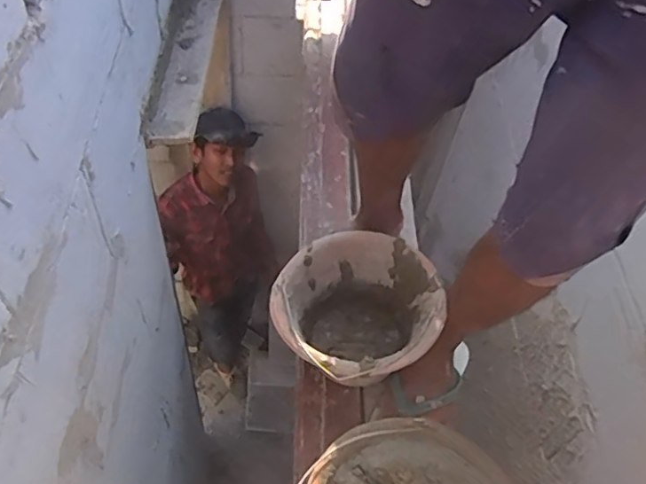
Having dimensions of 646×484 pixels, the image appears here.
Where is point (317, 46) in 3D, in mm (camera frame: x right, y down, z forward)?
(-24, -537, 1637)

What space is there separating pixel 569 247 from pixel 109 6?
73.7 centimetres

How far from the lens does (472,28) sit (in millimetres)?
602

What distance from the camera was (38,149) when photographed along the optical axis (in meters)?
0.60

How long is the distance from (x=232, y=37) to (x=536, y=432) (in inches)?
55.49

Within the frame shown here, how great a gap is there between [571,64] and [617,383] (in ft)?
2.04

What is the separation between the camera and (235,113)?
80.24 inches

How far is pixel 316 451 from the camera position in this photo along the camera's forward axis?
34.55 inches

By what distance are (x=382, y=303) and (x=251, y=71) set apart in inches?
49.49

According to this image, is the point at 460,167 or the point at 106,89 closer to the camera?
the point at 106,89

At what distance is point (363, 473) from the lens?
0.71 metres

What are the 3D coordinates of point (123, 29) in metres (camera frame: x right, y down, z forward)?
(-0.336, -0.354, 0.951)

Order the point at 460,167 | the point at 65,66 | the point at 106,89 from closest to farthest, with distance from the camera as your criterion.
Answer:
the point at 65,66
the point at 106,89
the point at 460,167

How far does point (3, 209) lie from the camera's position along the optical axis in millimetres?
513

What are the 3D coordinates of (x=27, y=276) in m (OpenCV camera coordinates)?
(-0.313, 0.036, 0.567)

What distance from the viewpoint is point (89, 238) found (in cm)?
77.1

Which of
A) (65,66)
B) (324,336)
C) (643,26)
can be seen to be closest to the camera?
(643,26)

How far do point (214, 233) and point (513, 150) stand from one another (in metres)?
1.05

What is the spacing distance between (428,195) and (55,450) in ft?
5.59

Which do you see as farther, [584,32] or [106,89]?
[106,89]

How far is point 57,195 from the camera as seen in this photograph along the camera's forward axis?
2.159ft

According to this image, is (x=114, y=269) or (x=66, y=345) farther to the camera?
(x=114, y=269)

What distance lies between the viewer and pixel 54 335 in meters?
0.64
